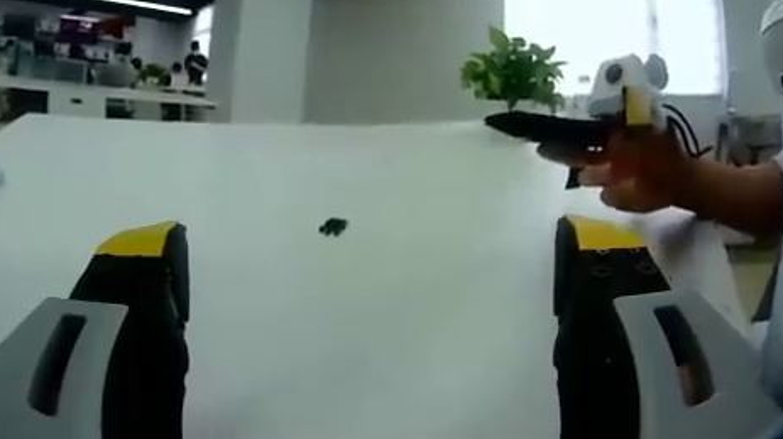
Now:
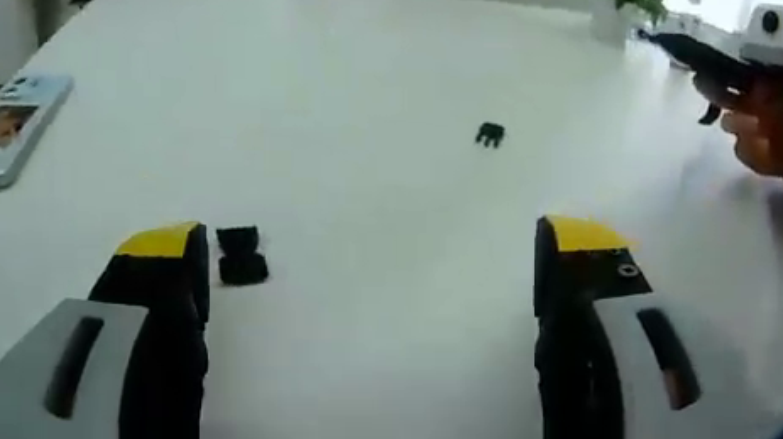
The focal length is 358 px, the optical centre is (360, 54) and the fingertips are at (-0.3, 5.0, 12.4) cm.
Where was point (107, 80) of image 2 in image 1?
[36, 178]
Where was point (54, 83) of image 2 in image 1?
out of view
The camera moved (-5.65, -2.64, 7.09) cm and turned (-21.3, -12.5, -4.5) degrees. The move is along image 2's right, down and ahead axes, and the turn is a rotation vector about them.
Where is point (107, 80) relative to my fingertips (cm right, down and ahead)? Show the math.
Same point in image 1: (36, 178)
Lens distortion: too large to triangulate
Depth by eye ~ 25.2 cm
Right of the camera ~ -21.9 cm
Down from the camera ~ 2.2 cm
Offset = (right, down, depth) - fingertips = (-21.9, 2.2, 25.2) - (-0.3, 5.0, 12.4) = (-21.6, -2.8, 12.8) cm
Would closing now pinch that exact spot? no
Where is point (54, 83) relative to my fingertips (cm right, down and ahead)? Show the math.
Same point in image 1: out of view, so can't triangulate
Depth by eye ~ 20.8 cm
Right of the camera ~ -24.5 cm
Down from the camera ~ 2.3 cm
Offset = (right, down, depth) - fingertips = (-24.5, 2.3, 20.8) - (-0.3, 5.0, 12.4) = (-24.2, -2.7, 8.4) cm
Would closing now pinch that exact spot? no
